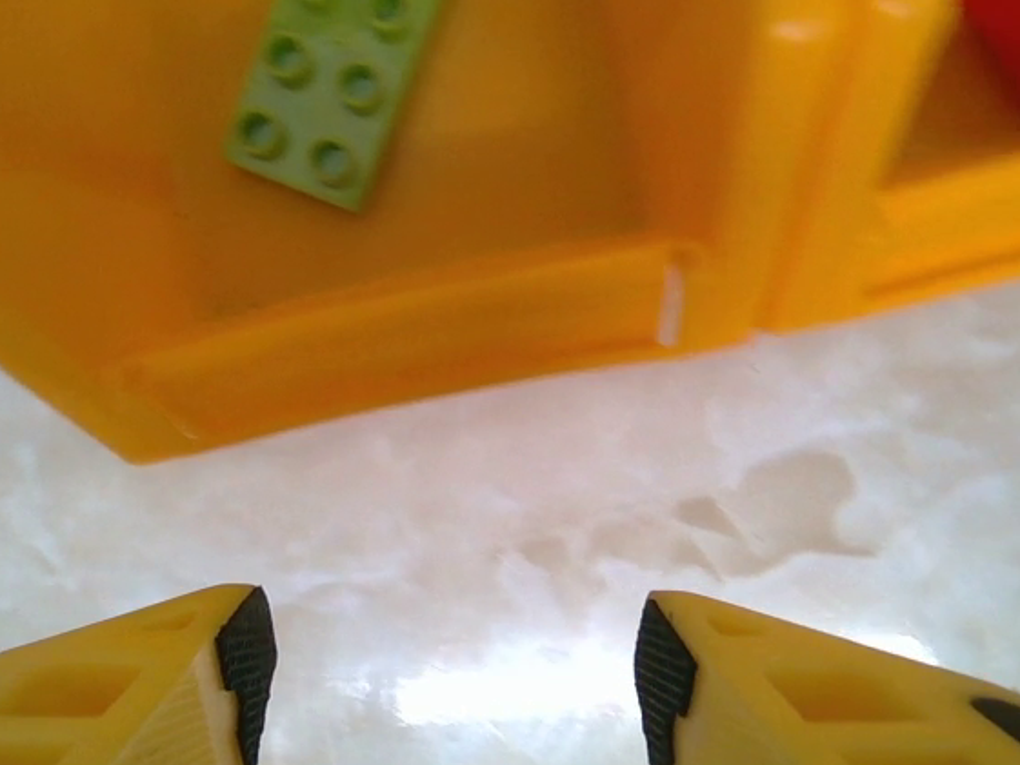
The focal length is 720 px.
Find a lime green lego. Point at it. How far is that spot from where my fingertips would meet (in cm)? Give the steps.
Where the fingertips would meet: at (454, 623), depth ≈ 9.4 cm
Lime green lego: at (357, 6), depth ≈ 14.5 cm
Forward = object depth - fingertip depth = 14.5 - 9.4 = 5.1 cm
Right of the fingertips ≈ -1.9 cm
Down from the fingertips ≈ -10.7 cm
Total distance = sqrt(forward^2 + right^2 + down^2) = sqrt(5.1^2 + (-1.9)^2 + (-10.7)^2) = 12.0 cm
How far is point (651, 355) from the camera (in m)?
0.127
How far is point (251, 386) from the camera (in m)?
0.129
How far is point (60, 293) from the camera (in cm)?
11.2
